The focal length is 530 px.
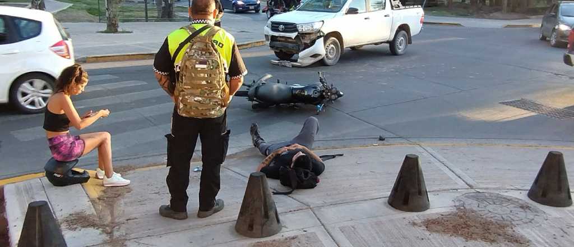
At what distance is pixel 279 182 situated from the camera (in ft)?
17.6

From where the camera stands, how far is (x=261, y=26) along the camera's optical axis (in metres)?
24.4

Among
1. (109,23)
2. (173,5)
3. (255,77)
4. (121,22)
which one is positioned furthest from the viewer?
(173,5)

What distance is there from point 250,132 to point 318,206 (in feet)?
8.15

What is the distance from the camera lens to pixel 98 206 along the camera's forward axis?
4.59 m

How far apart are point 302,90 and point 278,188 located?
12.3 ft

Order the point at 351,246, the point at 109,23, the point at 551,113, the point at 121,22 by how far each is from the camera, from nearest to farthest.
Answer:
1. the point at 351,246
2. the point at 551,113
3. the point at 109,23
4. the point at 121,22

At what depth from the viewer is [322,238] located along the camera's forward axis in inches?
161

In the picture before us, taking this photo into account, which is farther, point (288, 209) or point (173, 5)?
point (173, 5)

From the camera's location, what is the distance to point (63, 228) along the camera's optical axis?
4.11 metres

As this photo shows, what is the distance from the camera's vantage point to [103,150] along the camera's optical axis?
5.18 metres

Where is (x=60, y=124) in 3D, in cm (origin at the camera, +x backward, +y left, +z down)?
(-490, 209, 1)

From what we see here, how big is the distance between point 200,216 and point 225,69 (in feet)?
4.12

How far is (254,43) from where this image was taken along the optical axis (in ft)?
58.7

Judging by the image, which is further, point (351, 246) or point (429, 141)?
point (429, 141)

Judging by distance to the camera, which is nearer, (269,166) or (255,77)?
(269,166)

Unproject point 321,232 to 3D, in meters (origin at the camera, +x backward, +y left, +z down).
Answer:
(-4.19, -0.27, 0.86)

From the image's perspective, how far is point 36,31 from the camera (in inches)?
332

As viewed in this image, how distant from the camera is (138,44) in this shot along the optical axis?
16.6 meters

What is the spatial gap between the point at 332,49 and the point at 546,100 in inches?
216

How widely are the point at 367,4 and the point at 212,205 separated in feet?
36.9

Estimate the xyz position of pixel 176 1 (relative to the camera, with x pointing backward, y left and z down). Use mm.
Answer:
(-45000, 9353, -10352)

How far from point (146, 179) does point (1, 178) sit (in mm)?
1585
